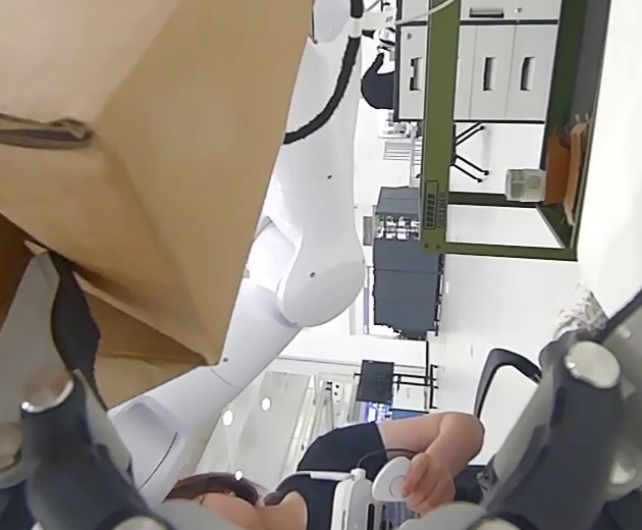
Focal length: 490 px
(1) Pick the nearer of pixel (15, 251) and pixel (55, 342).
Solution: pixel (55, 342)
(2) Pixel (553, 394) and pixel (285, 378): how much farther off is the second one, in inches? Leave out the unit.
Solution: 221.1
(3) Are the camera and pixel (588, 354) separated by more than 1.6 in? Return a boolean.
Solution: true
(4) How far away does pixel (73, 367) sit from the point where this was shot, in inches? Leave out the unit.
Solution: 3.7
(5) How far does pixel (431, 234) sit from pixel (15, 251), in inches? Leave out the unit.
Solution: 32.2
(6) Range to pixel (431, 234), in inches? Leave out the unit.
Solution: 35.9
